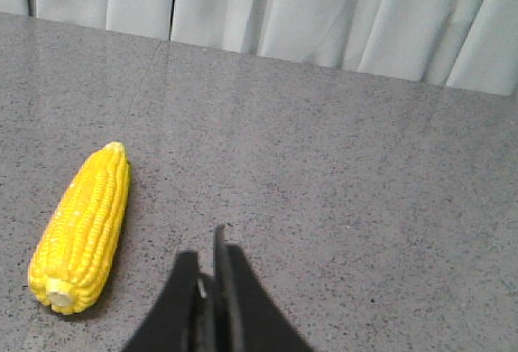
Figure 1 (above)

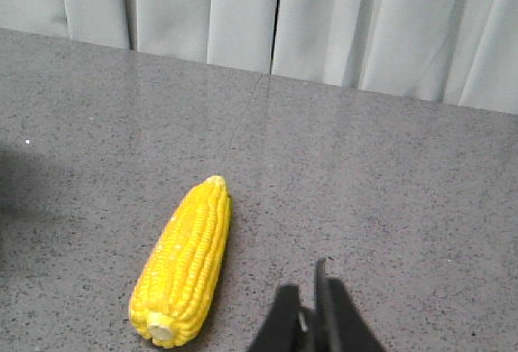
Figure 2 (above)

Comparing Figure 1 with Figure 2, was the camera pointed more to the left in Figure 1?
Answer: No
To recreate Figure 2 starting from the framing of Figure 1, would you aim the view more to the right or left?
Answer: Left
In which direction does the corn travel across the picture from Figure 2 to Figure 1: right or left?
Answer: Left
